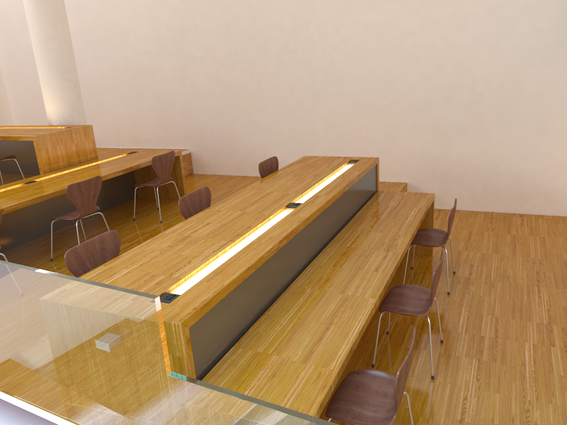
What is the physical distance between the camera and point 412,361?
3.09 metres

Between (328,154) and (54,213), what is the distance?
3301mm

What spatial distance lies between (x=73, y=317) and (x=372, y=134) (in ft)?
15.3

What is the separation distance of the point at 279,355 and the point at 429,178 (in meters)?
4.26

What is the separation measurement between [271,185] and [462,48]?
116 inches

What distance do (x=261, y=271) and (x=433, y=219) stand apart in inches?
97.5

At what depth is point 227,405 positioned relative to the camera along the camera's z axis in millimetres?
1735

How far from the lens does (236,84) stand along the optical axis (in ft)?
21.6

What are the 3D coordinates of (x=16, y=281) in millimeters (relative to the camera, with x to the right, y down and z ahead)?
(-1177, 307, 2168)

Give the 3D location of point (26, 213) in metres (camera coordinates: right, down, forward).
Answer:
(-2.50, 0.01, 4.77)

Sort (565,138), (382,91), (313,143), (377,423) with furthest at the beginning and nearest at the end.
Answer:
1. (313,143)
2. (382,91)
3. (565,138)
4. (377,423)

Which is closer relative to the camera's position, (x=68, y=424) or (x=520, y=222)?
(x=68, y=424)

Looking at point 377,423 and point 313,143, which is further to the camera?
point 313,143

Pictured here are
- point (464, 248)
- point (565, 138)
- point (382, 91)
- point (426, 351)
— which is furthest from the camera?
point (382, 91)

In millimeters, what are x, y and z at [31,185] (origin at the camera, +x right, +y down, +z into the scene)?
(-2285, -244, 4459)

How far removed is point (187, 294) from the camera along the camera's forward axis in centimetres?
214

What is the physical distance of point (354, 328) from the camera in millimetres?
2374

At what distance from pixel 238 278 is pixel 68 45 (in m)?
4.63

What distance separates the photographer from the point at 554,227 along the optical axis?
16.8 ft

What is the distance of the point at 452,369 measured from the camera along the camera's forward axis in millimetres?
2983

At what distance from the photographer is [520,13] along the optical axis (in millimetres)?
5032

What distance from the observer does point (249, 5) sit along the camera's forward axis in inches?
244

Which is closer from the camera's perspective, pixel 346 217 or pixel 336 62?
pixel 346 217
